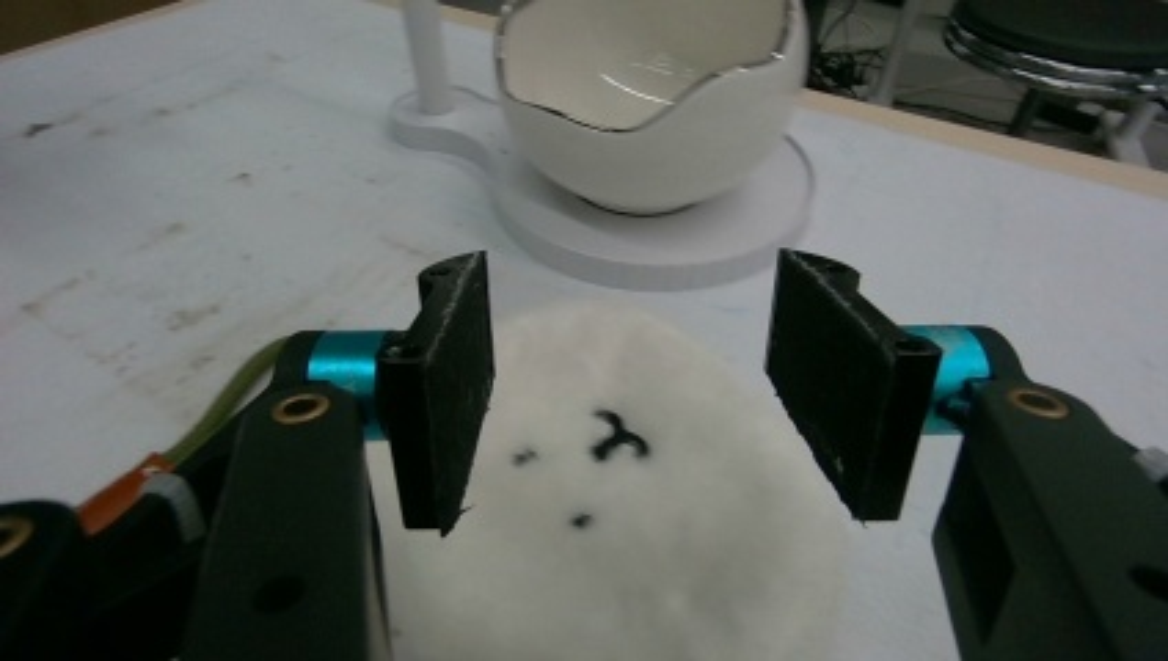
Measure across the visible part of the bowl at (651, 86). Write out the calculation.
Actual span ~ 12.1 cm
Edge pixels: (502, 107), (794, 107)
Span in pixels = 794 - 502 = 292 px
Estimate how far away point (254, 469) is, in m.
0.063
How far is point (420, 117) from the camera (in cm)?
35.8
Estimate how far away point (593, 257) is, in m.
0.265
